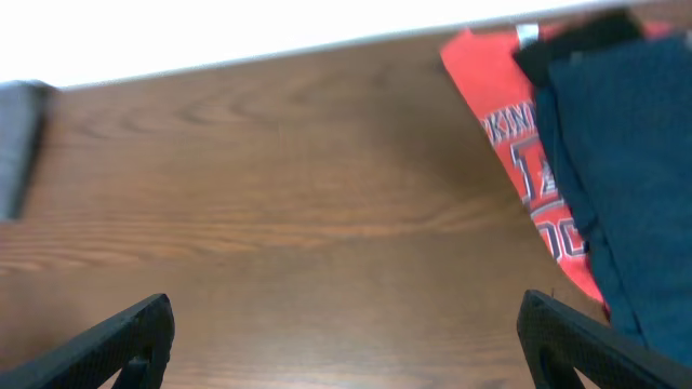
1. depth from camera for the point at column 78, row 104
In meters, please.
0.679 m
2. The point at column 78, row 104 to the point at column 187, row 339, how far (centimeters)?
52.3 cm
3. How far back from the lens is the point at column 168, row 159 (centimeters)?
59.6 cm
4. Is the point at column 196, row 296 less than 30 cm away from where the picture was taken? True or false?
false
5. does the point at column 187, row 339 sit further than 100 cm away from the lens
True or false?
false
